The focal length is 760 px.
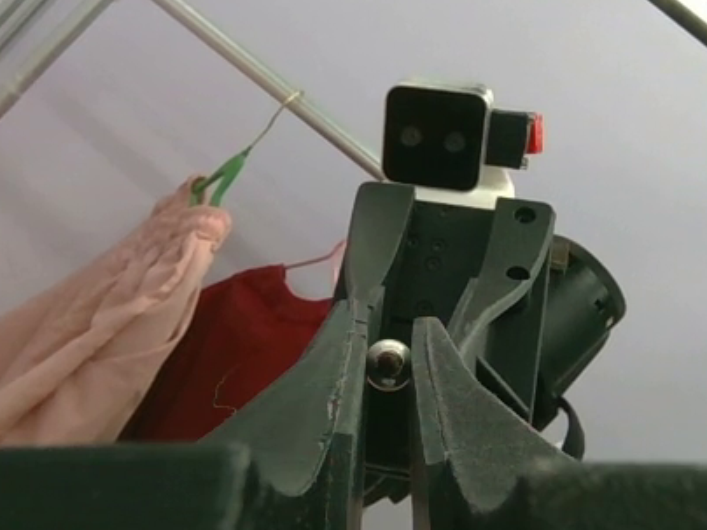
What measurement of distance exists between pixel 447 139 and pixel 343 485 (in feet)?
0.766

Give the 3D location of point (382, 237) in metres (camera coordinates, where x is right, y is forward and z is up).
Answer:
(0.010, 0.262, 0.010)

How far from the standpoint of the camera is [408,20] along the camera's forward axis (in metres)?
0.868

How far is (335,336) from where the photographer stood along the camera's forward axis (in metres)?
0.125

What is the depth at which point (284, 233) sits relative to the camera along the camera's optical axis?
0.870 m

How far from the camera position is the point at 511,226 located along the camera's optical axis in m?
0.262

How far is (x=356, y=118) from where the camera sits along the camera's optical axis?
868 millimetres

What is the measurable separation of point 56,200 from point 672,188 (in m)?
0.714

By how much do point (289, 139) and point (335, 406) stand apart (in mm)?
799

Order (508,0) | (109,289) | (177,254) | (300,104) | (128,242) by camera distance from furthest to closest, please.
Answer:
(508,0)
(128,242)
(300,104)
(109,289)
(177,254)

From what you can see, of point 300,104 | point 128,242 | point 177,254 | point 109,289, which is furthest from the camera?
point 128,242

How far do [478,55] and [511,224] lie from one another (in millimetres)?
647

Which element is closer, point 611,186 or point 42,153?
point 611,186

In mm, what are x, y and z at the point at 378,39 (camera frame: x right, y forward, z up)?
(30, 870, 263)

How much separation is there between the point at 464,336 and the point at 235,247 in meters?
0.686

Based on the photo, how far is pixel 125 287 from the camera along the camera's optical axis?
56.8cm

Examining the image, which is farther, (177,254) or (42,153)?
(42,153)

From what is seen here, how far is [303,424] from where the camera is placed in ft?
0.293

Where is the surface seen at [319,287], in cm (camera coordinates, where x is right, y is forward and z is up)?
(-3.7, 85.6, -2.5)

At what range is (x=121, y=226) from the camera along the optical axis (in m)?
0.894

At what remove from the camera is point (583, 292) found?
13.46 inches

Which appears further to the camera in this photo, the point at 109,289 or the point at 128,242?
the point at 128,242

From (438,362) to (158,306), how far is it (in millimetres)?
420
